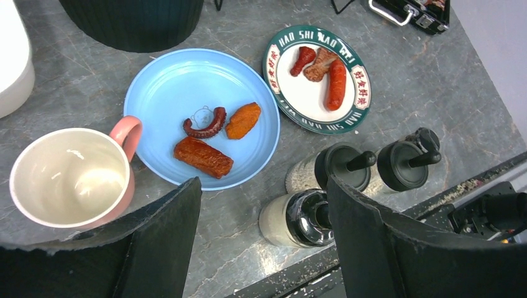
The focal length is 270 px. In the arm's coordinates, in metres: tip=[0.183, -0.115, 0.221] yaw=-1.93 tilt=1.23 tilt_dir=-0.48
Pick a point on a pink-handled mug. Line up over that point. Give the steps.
Pink-handled mug: at (72, 183)
Going straight down, the gripper lands at: (212, 217)
Gap right in the image ≈ -0.151 m
Gap up in the image ≈ 0.028 m
Image right, in the arm's axes = (cos(yaw), sin(yaw)) = (cos(-1.93), sin(-1.93)) = (-0.352, -0.936)
Image up, in the arm's axes = (-sin(yaw), cos(yaw)) = (0.936, -0.352)
Move = gap right * image right + gap up * image up = -0.151 * (-0.352, -0.936) + 0.028 * (0.936, -0.352) = (0.079, 0.131) m
Target = tip + move = (0.183, -0.115) + (0.079, 0.131) = (0.262, 0.016) m
Distance to move = sqrt(0.079^2 + 0.131^2) = 0.153 m
Lined up to begin with (within 0.02 m)? 0.153 >= 0.02, so no
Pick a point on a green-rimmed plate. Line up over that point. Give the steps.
Green-rimmed plate: at (299, 93)
Going straight down, the gripper lands at: (212, 217)
Gap right in the image ≈ 0.126 m
Gap up in the image ≈ 0.197 m
Image right, in the arm's axes = (cos(yaw), sin(yaw)) = (cos(-1.93), sin(-1.93)) = (-0.352, -0.936)
Image up, in the arm's axes = (-sin(yaw), cos(yaw)) = (0.936, -0.352)
Move = gap right * image right + gap up * image up = 0.126 * (-0.352, -0.936) + 0.197 * (0.936, -0.352) = (0.140, -0.187) m
Target = tip + move = (0.183, -0.115) + (0.140, -0.187) = (0.323, -0.302) m
Distance to move = sqrt(0.140^2 + (-0.187)^2) = 0.234 m
Lined up to begin with (within 0.02 m)? 0.234 >= 0.02, so no
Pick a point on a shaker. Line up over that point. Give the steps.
Shaker: at (295, 225)
Going straight down, the gripper lands at: (212, 217)
Gap right in the image ≈ 0.069 m
Gap up in the image ≈ -0.015 m
Image right, in the arm's axes = (cos(yaw), sin(yaw)) = (cos(-1.93), sin(-1.93)) = (-0.352, -0.936)
Image up, in the arm's axes = (-sin(yaw), cos(yaw)) = (0.936, -0.352)
Move = gap right * image right + gap up * image up = 0.069 * (-0.352, -0.936) + (-0.015) * (0.936, -0.352) = (-0.038, -0.059) m
Target = tip + move = (0.183, -0.115) + (-0.038, -0.059) = (0.145, -0.174) m
Distance to move = sqrt((-0.038)^2 + (-0.059)^2) = 0.070 m
Lined up to begin with (within 0.02 m)? 0.070 >= 0.02, so no
